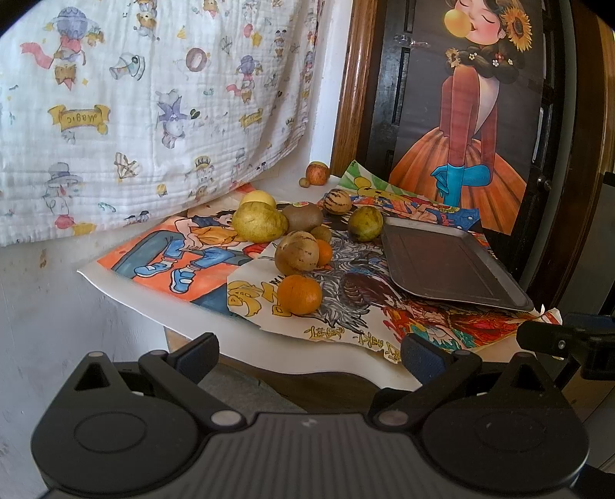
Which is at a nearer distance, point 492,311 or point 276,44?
point 492,311

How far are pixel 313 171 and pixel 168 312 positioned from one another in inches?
24.35

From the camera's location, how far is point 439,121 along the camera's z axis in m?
0.888

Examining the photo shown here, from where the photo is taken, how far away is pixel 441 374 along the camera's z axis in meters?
0.076

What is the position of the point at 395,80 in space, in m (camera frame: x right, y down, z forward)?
(0.316, -0.685, 0.854)

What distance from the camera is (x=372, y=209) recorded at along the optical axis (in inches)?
16.41

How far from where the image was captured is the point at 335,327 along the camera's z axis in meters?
0.219

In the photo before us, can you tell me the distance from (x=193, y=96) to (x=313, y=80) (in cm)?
53.5

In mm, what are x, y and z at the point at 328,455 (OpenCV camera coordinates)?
(4, 37, 47)

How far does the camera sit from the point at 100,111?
0.634ft

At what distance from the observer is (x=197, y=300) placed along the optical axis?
236mm

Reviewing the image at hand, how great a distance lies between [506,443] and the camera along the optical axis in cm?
4.1

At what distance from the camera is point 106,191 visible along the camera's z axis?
0.238 m

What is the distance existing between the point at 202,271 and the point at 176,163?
6.01 inches

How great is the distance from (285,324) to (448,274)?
0.262 m

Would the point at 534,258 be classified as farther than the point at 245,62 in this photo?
Yes

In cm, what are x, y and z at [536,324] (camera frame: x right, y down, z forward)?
(14.2, 3.7, 13.4)

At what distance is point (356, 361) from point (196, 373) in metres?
0.117

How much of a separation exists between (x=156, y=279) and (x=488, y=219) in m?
1.187

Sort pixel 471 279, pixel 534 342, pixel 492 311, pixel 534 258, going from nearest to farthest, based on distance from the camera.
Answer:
pixel 534 342 < pixel 492 311 < pixel 471 279 < pixel 534 258

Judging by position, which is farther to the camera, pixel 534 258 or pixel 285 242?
pixel 534 258

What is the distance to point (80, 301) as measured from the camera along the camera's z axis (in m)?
0.248

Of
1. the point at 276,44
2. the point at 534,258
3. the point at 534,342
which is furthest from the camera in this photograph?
the point at 534,258
